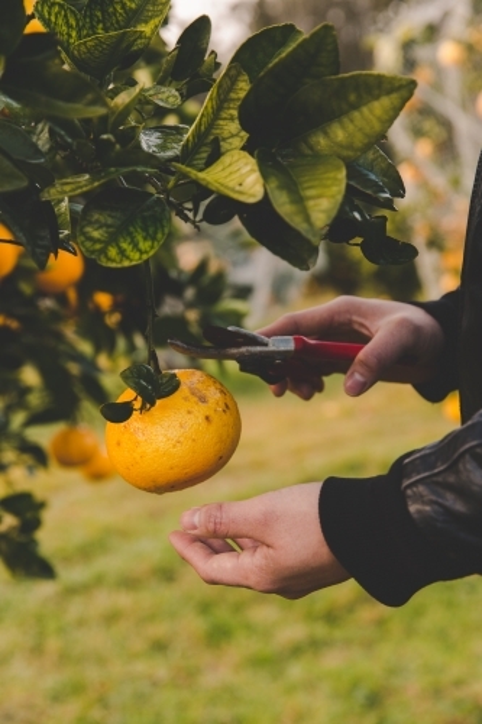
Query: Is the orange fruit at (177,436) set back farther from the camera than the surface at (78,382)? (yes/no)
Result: No
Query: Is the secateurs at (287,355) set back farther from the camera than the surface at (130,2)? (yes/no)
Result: Yes
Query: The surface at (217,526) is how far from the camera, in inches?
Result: About 33.3 in.
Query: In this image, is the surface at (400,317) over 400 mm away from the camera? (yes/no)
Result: Yes
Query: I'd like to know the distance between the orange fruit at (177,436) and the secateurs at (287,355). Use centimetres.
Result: The distance is about 19.1 cm.
